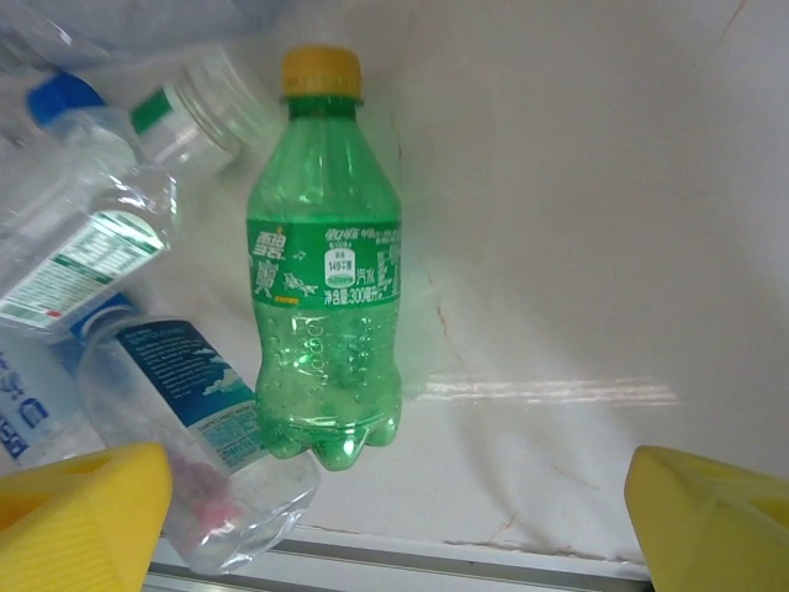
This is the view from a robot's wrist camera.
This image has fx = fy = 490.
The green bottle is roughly 2.2 in across.
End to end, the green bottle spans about 6.2 in.
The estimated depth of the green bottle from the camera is 6.6 in.
